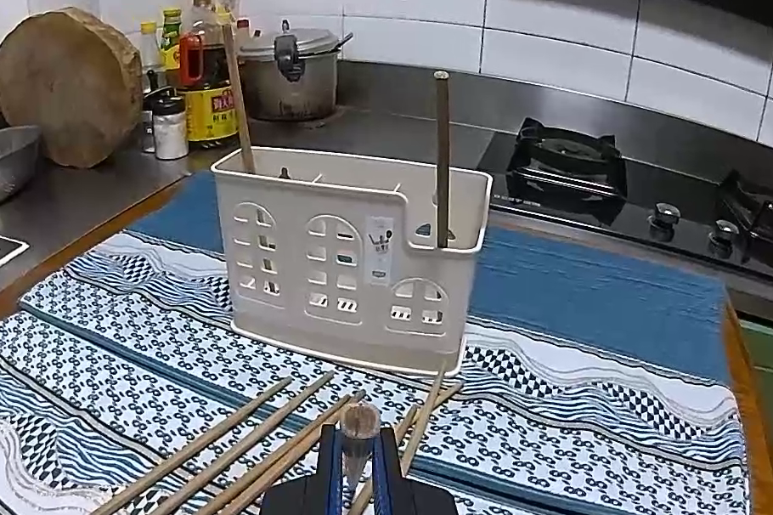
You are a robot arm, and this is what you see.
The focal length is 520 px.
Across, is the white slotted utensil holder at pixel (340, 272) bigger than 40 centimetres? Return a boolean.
False

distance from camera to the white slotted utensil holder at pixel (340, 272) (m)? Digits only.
0.363

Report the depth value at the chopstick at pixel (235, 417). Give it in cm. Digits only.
35.0

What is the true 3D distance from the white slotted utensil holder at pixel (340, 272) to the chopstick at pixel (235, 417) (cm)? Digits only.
12.4

